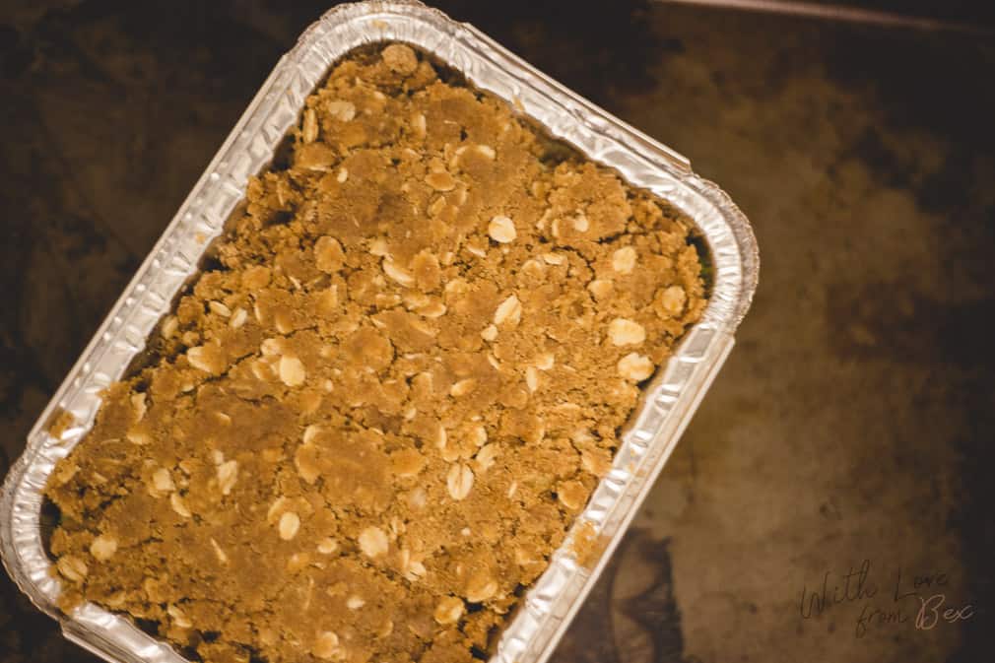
Tell me how wide the streusel crumb is. Tell me briefly.
Around 11.4 centimetres across.
how long the streusel crumb is? Tell me briefly.
Approximately 16.0 centimetres.
For this image, determine the depth of the streusel crumb. Tell me briefly.
The depth is 16.9 centimetres.
